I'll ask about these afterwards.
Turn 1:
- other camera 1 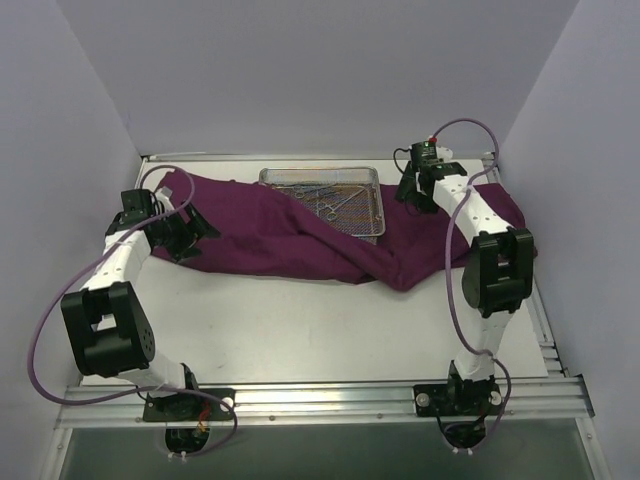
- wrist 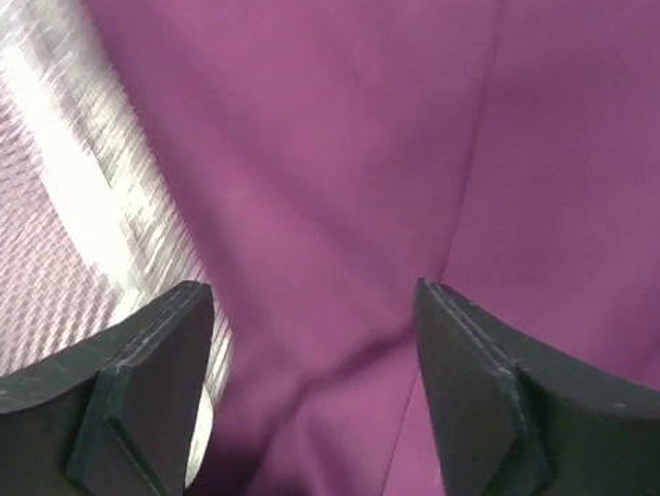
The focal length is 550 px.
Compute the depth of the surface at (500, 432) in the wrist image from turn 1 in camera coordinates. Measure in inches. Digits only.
3.3

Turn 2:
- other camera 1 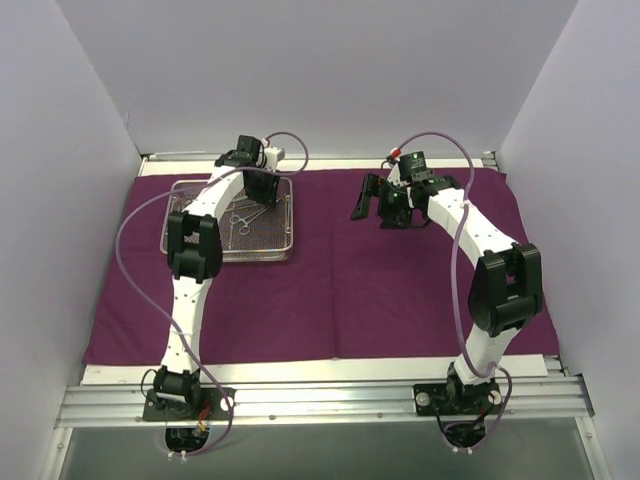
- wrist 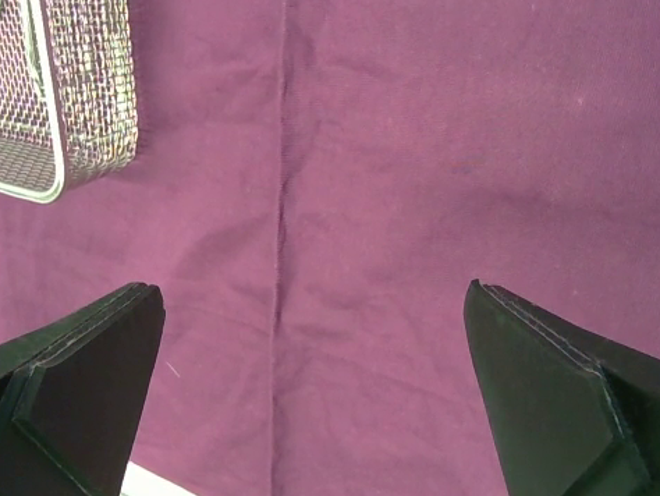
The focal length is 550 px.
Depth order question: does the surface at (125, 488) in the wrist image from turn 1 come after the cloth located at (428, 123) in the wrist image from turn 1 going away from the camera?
No.

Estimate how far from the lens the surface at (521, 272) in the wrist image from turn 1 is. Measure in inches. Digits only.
9.9

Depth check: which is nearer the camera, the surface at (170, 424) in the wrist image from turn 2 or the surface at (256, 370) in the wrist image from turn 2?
surface at (256, 370) in the wrist image from turn 2

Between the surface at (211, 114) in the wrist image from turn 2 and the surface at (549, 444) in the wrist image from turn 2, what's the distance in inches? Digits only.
10.2

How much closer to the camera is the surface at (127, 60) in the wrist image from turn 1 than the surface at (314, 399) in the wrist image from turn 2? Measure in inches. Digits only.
4.3

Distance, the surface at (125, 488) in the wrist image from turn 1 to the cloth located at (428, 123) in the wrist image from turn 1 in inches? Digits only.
7.5

